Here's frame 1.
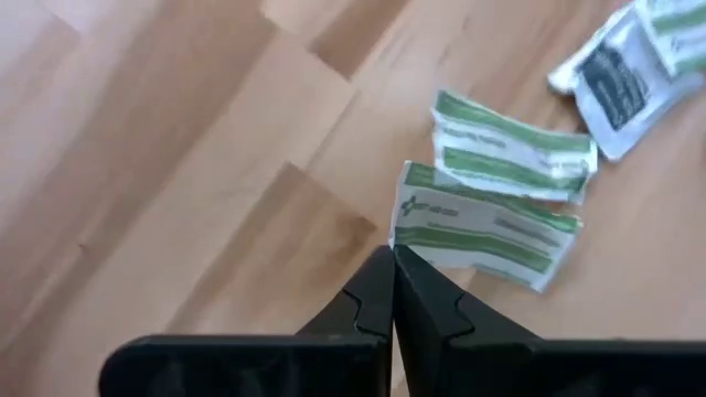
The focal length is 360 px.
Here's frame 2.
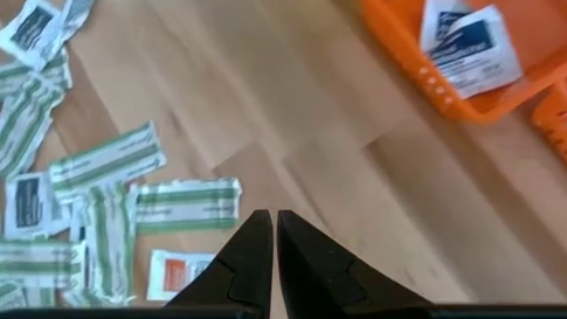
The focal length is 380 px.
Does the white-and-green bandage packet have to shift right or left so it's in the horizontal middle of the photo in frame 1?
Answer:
left
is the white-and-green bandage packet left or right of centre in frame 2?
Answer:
left
